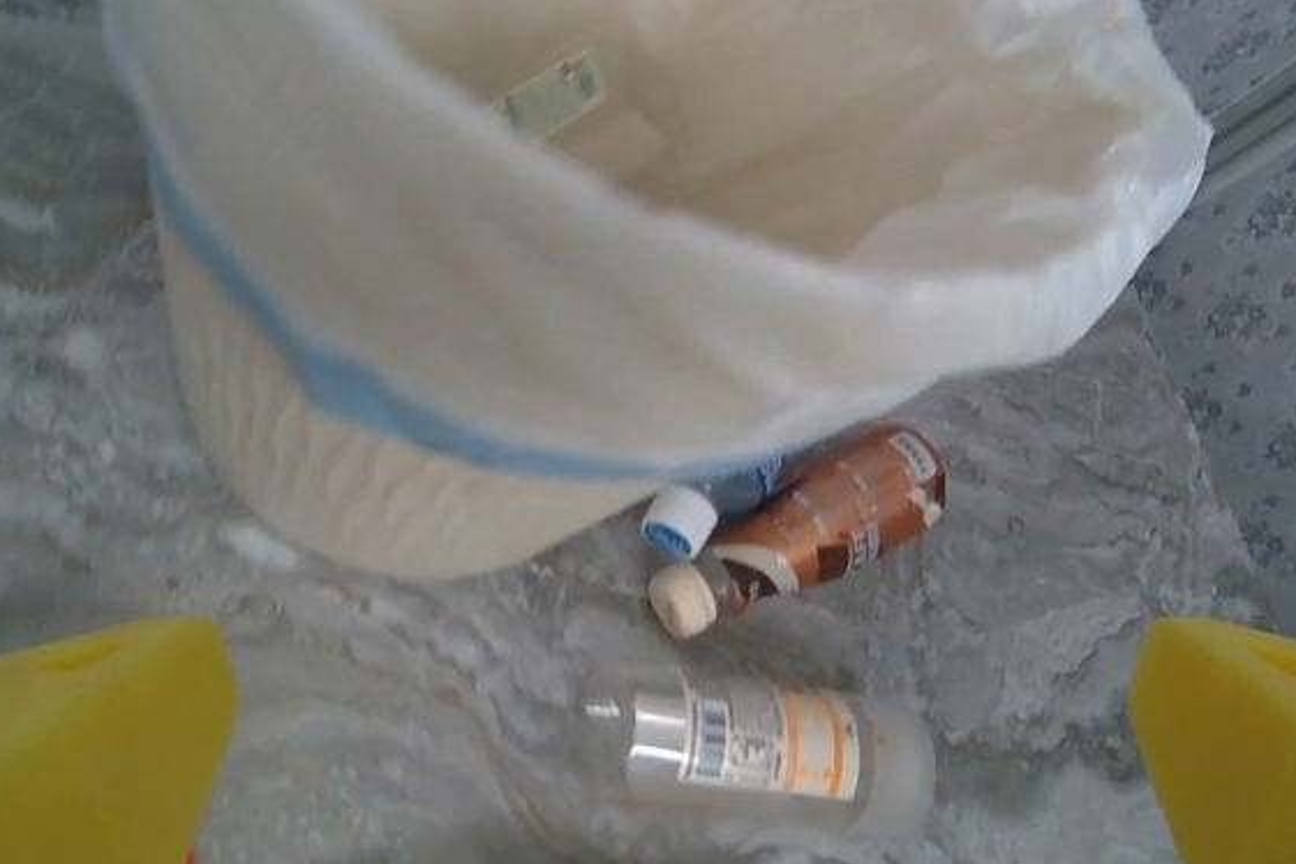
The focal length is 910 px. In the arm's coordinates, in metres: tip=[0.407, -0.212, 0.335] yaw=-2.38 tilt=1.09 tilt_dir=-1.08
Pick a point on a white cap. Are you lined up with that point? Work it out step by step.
White cap: at (680, 523)
Spot straight below the gripper: (294, 841)
Gap right in the picture ≈ 0.133 m
Gap up in the picture ≈ 0.130 m
Picture right, in the arm's axes = (cos(yaw), sin(yaw)) = (cos(-2.38), sin(-2.38)) = (-0.724, -0.690)
Picture up, in the arm's axes = (-sin(yaw), cos(yaw)) = (0.690, -0.724)
Move = gap right × picture right + gap up × picture up = 0.133 × (-0.724, -0.690) + 0.130 × (0.690, -0.724) = (-0.007, -0.186) m
New position = tip + move = (0.407, -0.212) + (-0.007, -0.186) = (0.400, -0.398) m
Distance to move = √((-0.007)² + (-0.186)²) = 0.186 m
Lined up (within 0.02 m)? 0.186 ≥ 0.02, so no
